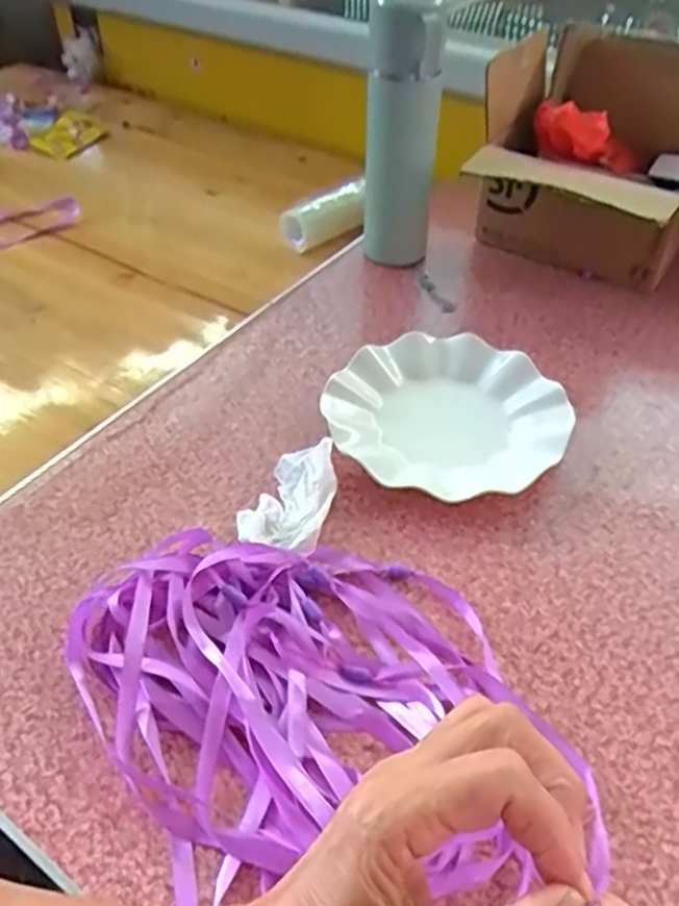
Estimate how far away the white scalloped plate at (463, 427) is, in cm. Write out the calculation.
Endpoints: (322, 416), (575, 416)
Actual size ≈ 20.2 cm
Size in the image = 575 − 322 = 253 px
Focal length ≈ 710 px
Distance = focal length × actual size ÷ size in the image = 710 × 20.2 ÷ 253 = 56.7 cm
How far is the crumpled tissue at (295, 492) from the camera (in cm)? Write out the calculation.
Endpoints: (309, 447), (309, 552)
Actual size ≈ 7.5 cm
Size in the image = 552 − 447 = 105 px
Distance = focal length × actual size ÷ size in the image = 710 × 7.5 ÷ 105 = 50.7 cm
